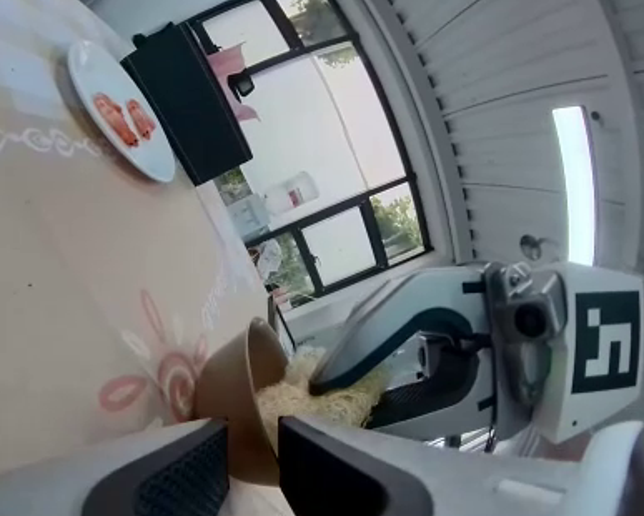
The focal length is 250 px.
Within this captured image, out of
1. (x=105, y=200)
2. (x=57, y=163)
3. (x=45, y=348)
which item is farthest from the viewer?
(x=105, y=200)

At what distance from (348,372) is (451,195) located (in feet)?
10.33

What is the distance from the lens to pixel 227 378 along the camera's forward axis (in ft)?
0.36

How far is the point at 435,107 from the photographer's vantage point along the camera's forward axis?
255.4 cm

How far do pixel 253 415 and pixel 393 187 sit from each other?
3265mm

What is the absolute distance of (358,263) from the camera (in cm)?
324.1

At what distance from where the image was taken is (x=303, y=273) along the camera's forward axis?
3101mm

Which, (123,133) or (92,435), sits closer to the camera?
(92,435)

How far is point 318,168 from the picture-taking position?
9.372 feet

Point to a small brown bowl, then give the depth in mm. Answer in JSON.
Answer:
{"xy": [240, 385], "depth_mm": 109}

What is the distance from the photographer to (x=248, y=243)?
110.72 inches

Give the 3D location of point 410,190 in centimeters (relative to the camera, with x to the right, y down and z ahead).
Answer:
(108.6, -82.4, 314.9)

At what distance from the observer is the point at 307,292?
317.0 centimetres

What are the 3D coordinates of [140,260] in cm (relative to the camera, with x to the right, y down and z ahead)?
(-11.3, -0.1, 13.2)

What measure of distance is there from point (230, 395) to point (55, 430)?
0.08m

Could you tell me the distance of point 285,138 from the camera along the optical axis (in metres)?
2.70

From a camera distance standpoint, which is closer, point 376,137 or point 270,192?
point 270,192

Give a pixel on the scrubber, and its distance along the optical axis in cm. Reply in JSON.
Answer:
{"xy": [318, 387], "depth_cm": 12.3}

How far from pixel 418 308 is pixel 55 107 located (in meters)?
0.24
